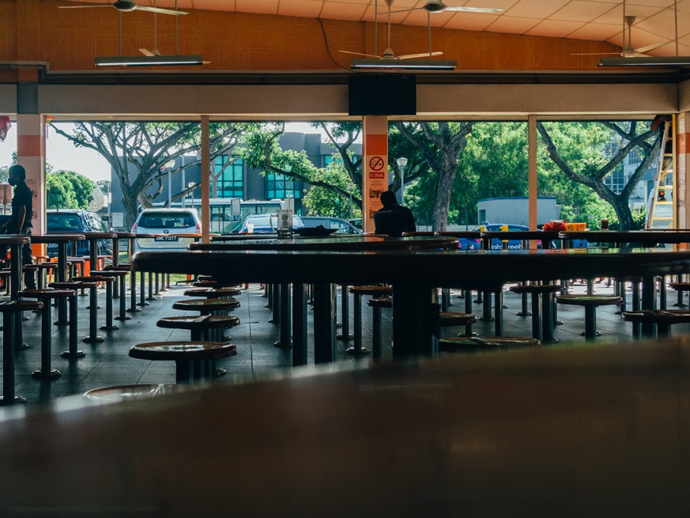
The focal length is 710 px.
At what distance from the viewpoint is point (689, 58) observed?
25.2ft

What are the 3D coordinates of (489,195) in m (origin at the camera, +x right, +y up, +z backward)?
(3.08, 1.36, -15.44)

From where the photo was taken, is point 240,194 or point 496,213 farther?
point 240,194

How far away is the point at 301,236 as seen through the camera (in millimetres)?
3613

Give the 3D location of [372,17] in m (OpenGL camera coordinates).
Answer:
(0.36, 3.13, -9.19)

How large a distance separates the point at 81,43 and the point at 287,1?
9.04 ft

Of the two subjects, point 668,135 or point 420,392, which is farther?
point 668,135

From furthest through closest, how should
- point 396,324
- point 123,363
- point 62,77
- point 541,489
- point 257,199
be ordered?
point 257,199 > point 62,77 > point 123,363 > point 396,324 > point 541,489

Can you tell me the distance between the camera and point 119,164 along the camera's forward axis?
52.1 ft

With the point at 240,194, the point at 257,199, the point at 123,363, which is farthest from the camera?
the point at 240,194

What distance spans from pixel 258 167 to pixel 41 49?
5.42 metres

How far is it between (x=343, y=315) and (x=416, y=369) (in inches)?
165

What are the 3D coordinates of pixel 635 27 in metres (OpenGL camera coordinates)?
(3.50, 2.80, -8.73)

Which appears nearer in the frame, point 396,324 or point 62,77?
point 396,324

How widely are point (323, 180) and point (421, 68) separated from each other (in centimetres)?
654

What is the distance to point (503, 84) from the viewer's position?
965cm

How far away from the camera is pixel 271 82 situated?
9.28 m

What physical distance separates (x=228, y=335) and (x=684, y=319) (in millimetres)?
3311

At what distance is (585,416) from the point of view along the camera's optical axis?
67 cm

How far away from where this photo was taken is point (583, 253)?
154cm

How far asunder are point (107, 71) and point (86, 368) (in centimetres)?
613

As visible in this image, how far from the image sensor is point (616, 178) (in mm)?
16713

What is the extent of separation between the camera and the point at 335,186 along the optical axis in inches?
559
